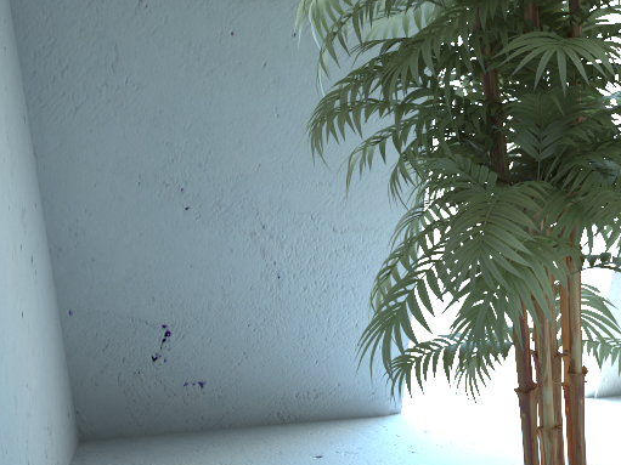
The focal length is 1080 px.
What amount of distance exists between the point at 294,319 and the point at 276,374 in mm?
254

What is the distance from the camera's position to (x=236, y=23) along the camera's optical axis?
2.78 m

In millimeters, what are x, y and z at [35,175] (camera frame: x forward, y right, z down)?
(2985, -758, -159)

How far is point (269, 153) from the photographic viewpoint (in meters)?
3.06

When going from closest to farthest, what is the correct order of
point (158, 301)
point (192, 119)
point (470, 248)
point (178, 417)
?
point (470, 248), point (192, 119), point (158, 301), point (178, 417)

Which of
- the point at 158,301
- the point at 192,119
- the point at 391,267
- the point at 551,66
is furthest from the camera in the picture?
the point at 158,301

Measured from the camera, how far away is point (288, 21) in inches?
110

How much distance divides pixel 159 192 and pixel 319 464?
93 centimetres

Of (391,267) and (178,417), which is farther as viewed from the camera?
(178,417)

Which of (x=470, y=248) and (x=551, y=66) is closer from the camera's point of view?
(x=470, y=248)

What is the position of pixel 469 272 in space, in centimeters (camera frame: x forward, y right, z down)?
(154, 23, 6)

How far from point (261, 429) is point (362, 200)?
983 mm

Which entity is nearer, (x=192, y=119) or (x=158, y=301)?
(x=192, y=119)

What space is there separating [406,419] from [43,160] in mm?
1562

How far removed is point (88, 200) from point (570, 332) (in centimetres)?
162

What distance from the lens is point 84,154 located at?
9.79 ft

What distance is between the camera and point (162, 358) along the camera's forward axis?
352 cm

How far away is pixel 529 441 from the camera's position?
1956 mm

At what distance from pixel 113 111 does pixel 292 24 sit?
1.77 ft

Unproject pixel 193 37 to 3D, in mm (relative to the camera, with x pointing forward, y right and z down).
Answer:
(2795, -304, -510)

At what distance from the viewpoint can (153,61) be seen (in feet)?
9.27

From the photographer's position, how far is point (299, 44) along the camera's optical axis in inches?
112

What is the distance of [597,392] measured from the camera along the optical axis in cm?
389
